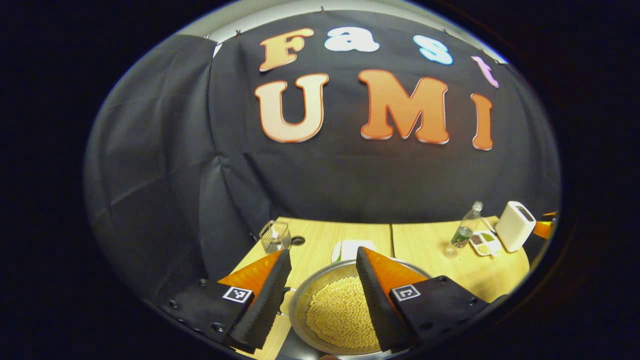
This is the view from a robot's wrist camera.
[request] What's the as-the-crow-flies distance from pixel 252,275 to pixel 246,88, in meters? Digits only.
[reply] 0.723
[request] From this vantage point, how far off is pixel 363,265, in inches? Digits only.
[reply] 4.0
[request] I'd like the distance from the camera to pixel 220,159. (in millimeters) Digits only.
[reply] 664
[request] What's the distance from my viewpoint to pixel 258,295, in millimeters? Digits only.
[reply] 64
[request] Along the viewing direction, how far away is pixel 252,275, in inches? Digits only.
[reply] 3.5
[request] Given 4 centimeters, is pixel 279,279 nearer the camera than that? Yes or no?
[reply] No
